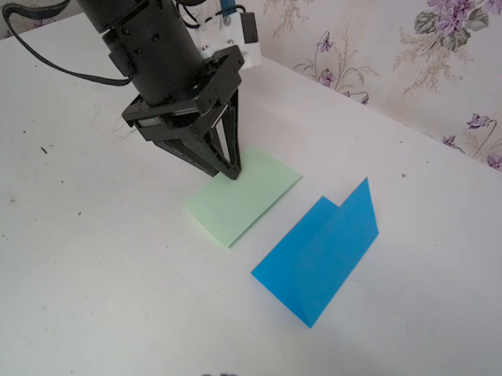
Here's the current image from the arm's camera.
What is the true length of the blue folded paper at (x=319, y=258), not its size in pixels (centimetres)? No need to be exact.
12
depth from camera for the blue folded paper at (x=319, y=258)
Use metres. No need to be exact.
0.24
